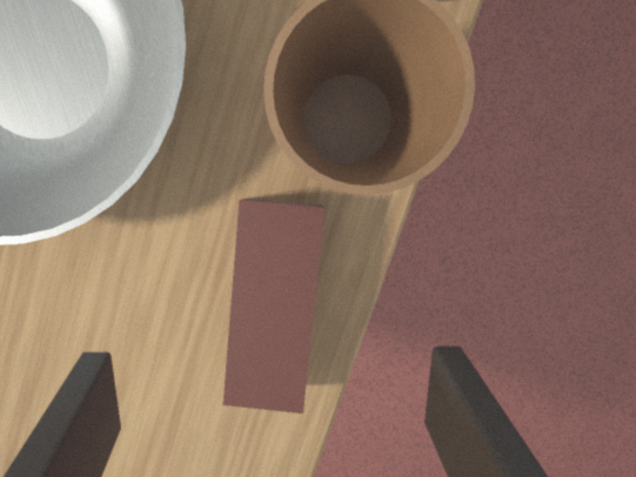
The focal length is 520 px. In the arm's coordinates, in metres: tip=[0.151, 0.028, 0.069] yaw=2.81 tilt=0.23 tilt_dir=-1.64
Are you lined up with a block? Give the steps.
Block: pixel (273, 304)
Going straight down, the gripper lands at: (285, 301)
Offset right in the picture ≈ -0.006 m
Offset up in the picture ≈ -0.002 m
Picture right, in the arm's axes = (cos(yaw), sin(yaw)) = (cos(2.81), sin(2.81)) = (-0.946, 0.326)
Picture up, in the arm's axes = (-sin(yaw), cos(yaw)) = (-0.326, -0.946)
Move = offset right · picture right + offset up · picture up = -0.006 · (-0.946, 0.326) + (-0.002) · (-0.326, -0.946) = (0.006, 0.000) m
Target = tip + move = (0.151, 0.028) + (0.006, 0.000) = (0.157, 0.028) m
Distance to move = √(0.006² + 0.000²) = 0.006 m
Lined up (within 0.02 m)? 0.006 < 0.02, so yes
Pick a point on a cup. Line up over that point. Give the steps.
Cup: pixel (369, 86)
Going straight down, the gripper lands at: (285, 301)
Offset right in the picture ≈ 0.039 m
Offset up in the picture ≈ 0.096 m
Picture right, in the arm's axes = (cos(yaw), sin(yaw)) = (cos(2.81), sin(2.81)) = (-0.946, 0.326)
Picture up, in the arm's axes = (-sin(yaw), cos(yaw)) = (-0.326, -0.946)
Move = offset right · picture right + offset up · picture up = 0.039 · (-0.946, 0.326) + 0.096 · (-0.326, -0.946) = (-0.068, -0.078) m
Target = tip + move = (0.151, 0.028) + (-0.068, -0.078) = (0.083, -0.050) m
Distance to move = √((-0.068)² + (-0.078)²) = 0.103 m
Lined up before the move (within 0.02 m)? 0.103 ≥ 0.02, so no
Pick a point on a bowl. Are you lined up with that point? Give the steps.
Bowl: pixel (33, 98)
Going straight down, the gripper lands at: (285, 301)
Offset right in the picture ≈ -0.122 m
Offset up in the picture ≈ 0.094 m
Picture right, in the arm's axes = (cos(yaw), sin(yaw)) = (cos(2.81), sin(2.81)) = (-0.946, 0.326)
Picture up, in the arm's axes = (-sin(yaw), cos(yaw)) = (-0.326, -0.946)
Move = offset right · picture right + offset up · picture up = -0.122 · (-0.946, 0.326) + 0.094 · (-0.326, -0.946) = (0.085, -0.129) m
Target = tip + move = (0.151, 0.028) + (0.085, -0.129) = (0.236, -0.101) m
Distance to move = √(0.085² + (-0.129)²) = 0.154 m
Lined up (within 0.02 m)? 0.154 ≥ 0.02, so no
